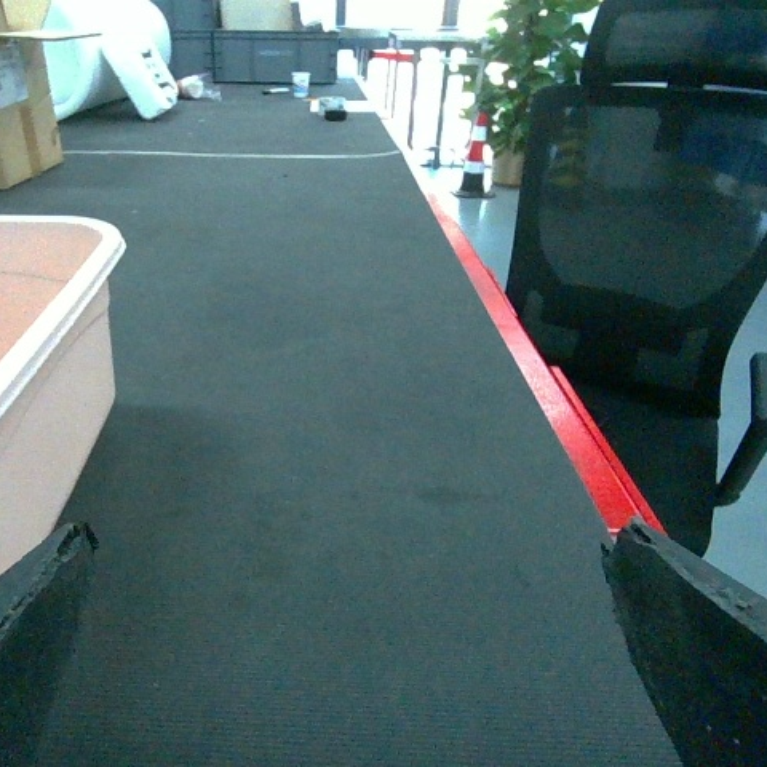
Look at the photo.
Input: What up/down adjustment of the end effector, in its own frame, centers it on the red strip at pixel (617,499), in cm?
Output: down by 20.9
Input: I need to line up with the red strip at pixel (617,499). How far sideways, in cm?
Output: right by 21.1
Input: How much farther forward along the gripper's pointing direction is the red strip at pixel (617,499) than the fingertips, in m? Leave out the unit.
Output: 0.270
